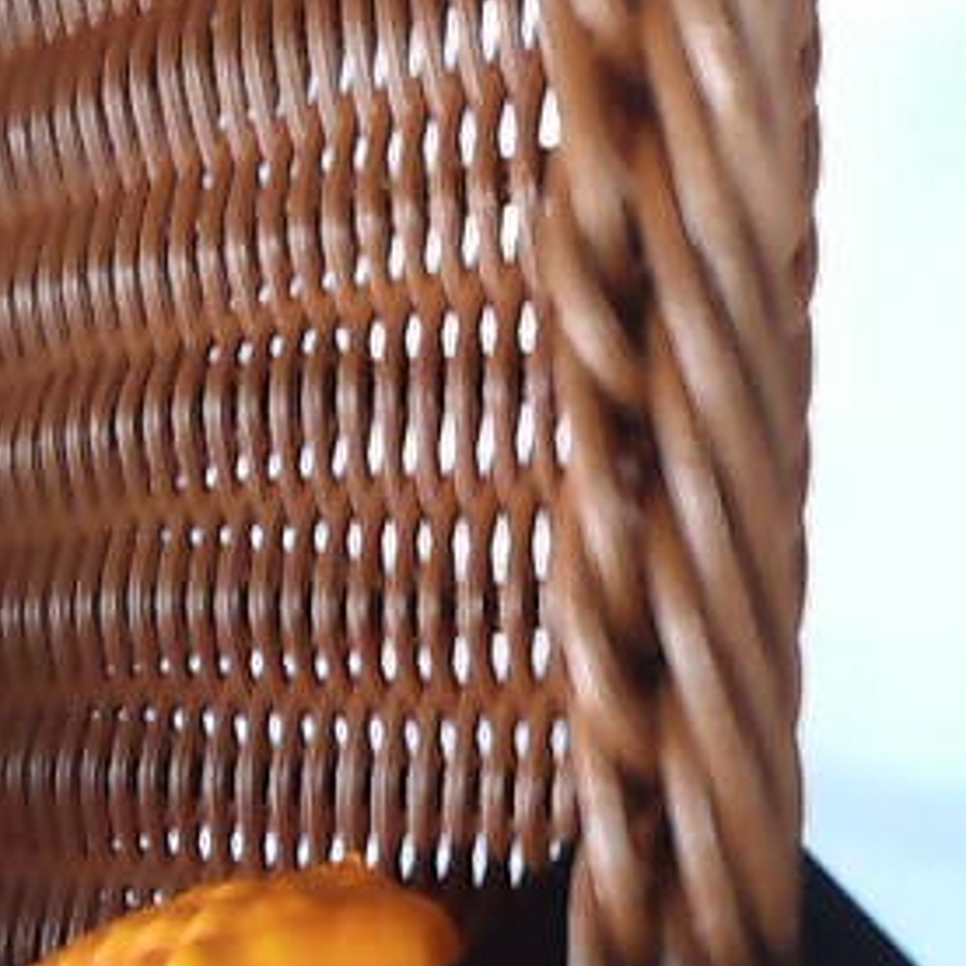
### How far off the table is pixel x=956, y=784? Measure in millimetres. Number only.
0

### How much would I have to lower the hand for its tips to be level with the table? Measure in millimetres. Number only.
161

